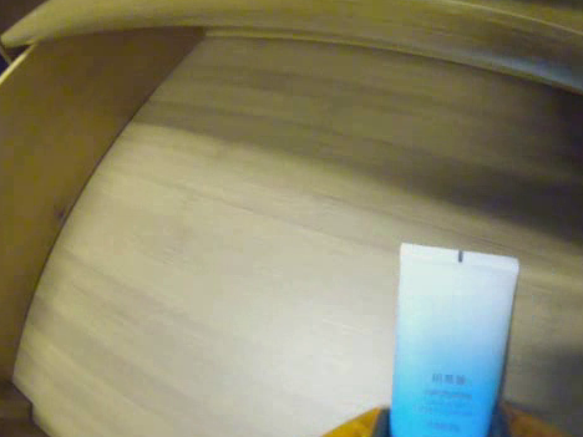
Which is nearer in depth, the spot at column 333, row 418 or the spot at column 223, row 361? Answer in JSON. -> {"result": "spot at column 333, row 418"}
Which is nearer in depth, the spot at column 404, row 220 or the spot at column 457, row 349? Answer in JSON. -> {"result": "spot at column 457, row 349"}
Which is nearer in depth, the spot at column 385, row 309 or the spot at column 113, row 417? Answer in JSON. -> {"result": "spot at column 385, row 309"}
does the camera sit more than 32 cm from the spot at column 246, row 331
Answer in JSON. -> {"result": false}
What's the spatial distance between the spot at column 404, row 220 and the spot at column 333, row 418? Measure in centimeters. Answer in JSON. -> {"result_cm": 10.8}
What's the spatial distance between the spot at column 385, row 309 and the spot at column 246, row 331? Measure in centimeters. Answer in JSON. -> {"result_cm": 6.9}
